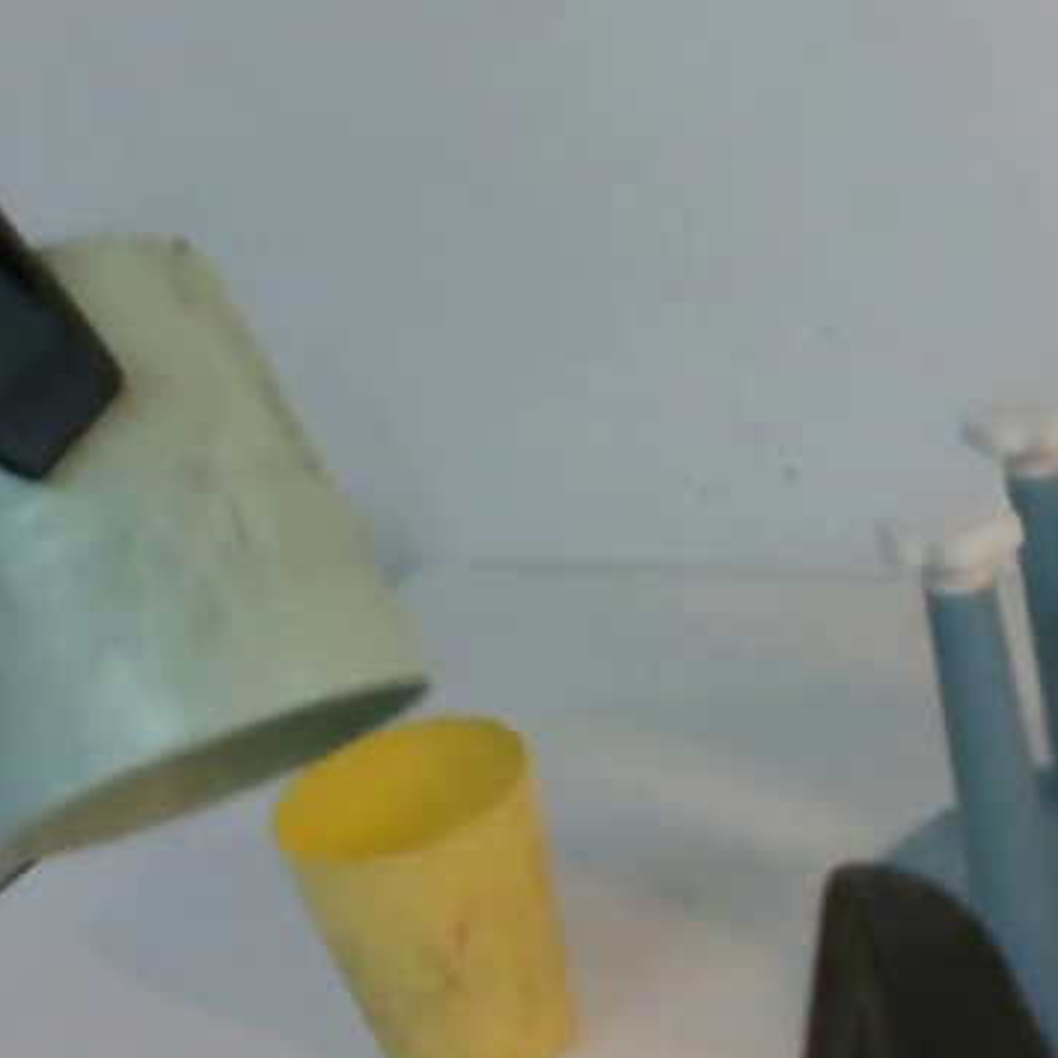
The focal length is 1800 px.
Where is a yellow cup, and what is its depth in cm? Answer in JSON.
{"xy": [432, 931], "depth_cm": 49.9}
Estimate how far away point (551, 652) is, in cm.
76.3
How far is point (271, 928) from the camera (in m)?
0.633
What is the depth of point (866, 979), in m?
0.100
